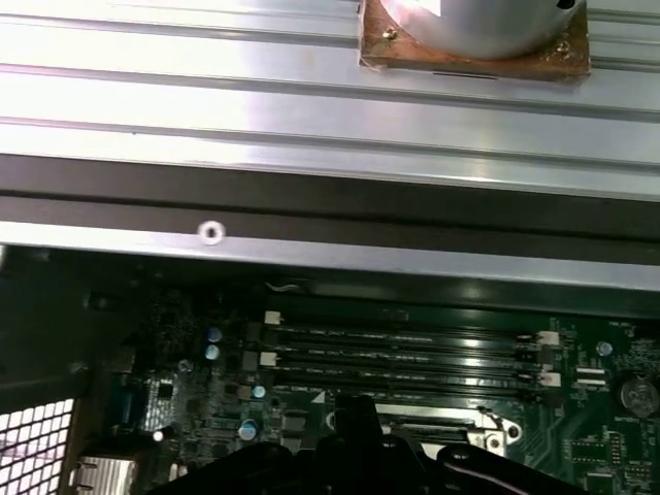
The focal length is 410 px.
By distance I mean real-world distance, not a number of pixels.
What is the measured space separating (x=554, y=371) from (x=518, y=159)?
0.140 meters

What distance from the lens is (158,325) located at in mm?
222

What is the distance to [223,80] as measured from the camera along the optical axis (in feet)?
0.921

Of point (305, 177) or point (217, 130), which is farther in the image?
point (217, 130)

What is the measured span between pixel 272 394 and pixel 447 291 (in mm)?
105

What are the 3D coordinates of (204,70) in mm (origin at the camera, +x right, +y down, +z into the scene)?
(-87, -126, 282)

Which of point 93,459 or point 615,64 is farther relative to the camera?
point 615,64

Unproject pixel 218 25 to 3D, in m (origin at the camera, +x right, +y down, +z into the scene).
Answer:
(-0.080, -0.162, 0.289)

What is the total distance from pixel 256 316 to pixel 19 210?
15.1cm

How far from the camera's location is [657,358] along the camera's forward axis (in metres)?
0.223

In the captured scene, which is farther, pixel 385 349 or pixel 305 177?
pixel 385 349

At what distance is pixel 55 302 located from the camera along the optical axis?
120 millimetres

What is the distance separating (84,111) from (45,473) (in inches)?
8.78

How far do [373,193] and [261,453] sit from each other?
7.3cm

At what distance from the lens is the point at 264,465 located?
0.099 metres

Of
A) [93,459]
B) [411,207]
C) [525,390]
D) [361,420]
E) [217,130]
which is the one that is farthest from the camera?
[217,130]

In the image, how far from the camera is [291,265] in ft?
0.265

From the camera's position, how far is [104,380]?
197mm

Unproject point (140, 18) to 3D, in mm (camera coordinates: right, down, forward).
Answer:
(-136, -167, 289)

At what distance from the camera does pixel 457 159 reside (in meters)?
0.272

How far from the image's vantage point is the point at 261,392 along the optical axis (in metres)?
0.207

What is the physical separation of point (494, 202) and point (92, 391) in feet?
0.638

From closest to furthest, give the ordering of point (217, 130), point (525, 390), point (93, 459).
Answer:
point (93, 459) → point (525, 390) → point (217, 130)
